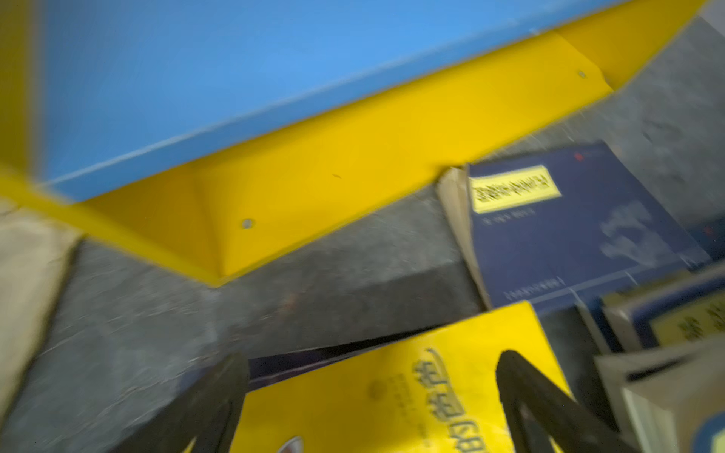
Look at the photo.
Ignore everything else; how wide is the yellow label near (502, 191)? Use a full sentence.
A grasp on the yellow label near (502, 191) requires a jaw opening of about 3.3 centimeters.
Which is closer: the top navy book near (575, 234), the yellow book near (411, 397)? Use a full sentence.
Between the top navy book near (575, 234) and the yellow book near (411, 397), the one more in the foreground is the yellow book.
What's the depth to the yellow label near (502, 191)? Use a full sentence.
The yellow label near (502, 191) lies at roughly 23.7 centimeters from the camera.
